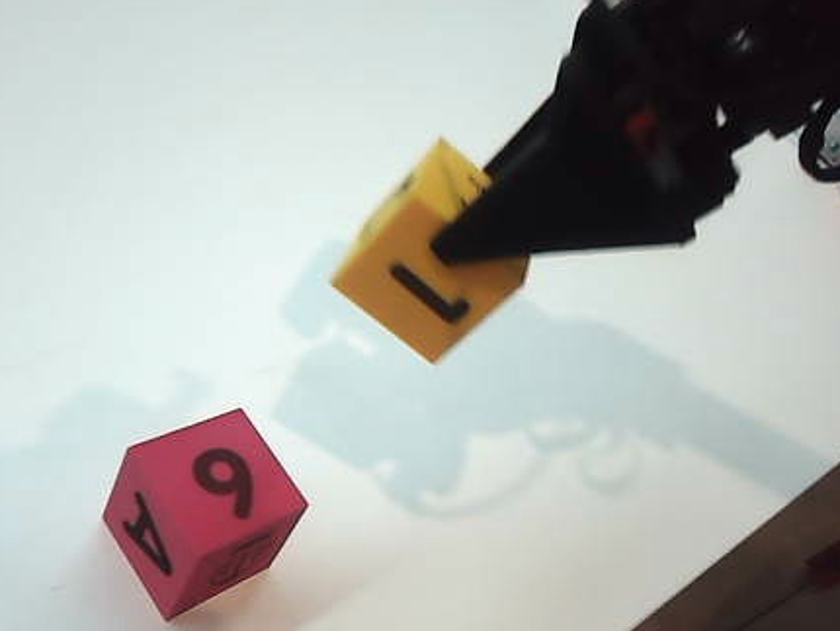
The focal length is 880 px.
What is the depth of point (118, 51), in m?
0.552
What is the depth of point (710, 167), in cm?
23.8
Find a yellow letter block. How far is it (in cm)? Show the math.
Location: (391, 276)
Edges: (383, 206), (495, 305)
Apparent span = sqrt((495 - 383)^2 + (305 - 206)^2) = 149 px
True span: about 5.2 cm
Distance from the camera = focal length * true span / apparent span = 880 * 5.2 / 149 = 30.7 cm
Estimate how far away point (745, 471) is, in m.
0.554
